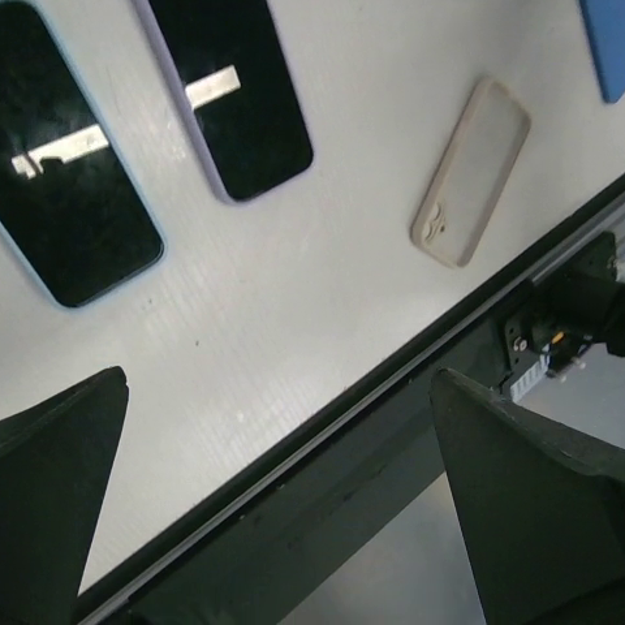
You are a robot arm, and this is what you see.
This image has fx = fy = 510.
How far to the left or right of where the gripper is pointing is the lilac-edged phone seen at 228,91, in millimeters? Left: 31 mm.
How far must the arm move sideways so the gripper is aligned with the light-blue-edged phone seen at 22,150, in millimeters? Left: 129 mm.
Is the light-blue-edged phone seen at 22,150 still farther away than 310 mm along the line the tool tip is pointing? Return a boolean. False
